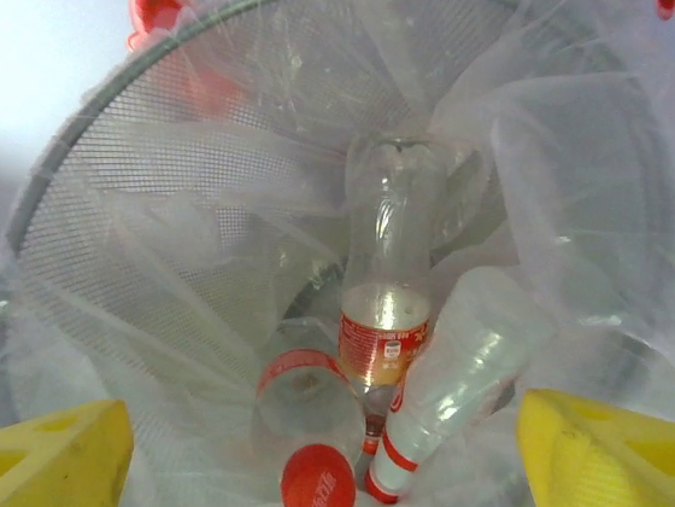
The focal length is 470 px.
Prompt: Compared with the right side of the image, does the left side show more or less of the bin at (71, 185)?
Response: more

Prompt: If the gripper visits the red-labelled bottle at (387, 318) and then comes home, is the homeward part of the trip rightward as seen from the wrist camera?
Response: no

